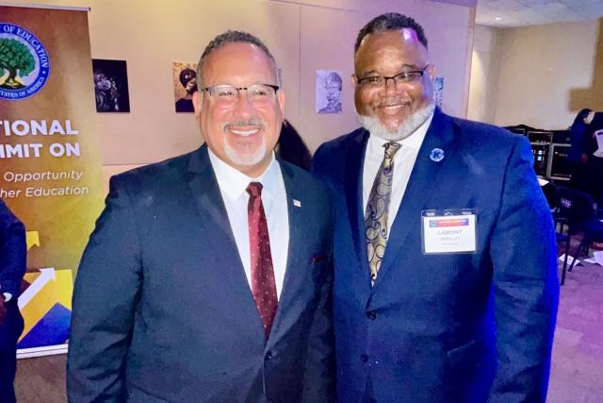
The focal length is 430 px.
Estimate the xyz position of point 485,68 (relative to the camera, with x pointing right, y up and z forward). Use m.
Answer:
(4.35, 3.14, 10.24)

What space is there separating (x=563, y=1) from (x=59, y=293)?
8462 mm

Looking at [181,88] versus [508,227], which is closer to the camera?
[508,227]

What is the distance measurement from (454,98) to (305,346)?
4856 millimetres

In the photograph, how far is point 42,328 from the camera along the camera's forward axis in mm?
3299

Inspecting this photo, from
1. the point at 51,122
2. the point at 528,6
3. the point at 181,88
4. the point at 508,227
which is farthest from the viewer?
the point at 528,6

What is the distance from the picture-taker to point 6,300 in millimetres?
2203

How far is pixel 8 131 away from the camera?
2926 millimetres

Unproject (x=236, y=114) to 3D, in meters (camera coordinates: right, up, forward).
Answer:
(-0.19, 0.26, 1.30)

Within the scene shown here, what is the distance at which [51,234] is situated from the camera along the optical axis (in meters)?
3.17

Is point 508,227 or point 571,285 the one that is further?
point 571,285

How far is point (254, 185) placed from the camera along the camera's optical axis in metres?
1.32

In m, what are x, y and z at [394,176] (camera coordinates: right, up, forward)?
(0.33, 0.09, 1.52)

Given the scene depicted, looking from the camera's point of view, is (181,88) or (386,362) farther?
(181,88)

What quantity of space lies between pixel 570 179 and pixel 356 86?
7545mm

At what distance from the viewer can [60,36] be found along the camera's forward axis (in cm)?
299

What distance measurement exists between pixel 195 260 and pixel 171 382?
1.18 ft

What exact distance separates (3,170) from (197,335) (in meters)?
2.53

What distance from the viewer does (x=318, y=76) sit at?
14.4 feet

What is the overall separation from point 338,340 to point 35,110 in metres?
2.67

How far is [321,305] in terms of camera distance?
59.1 inches

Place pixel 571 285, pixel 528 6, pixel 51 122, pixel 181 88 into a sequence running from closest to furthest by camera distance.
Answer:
pixel 51 122 < pixel 181 88 < pixel 571 285 < pixel 528 6

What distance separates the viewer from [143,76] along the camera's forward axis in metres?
3.57
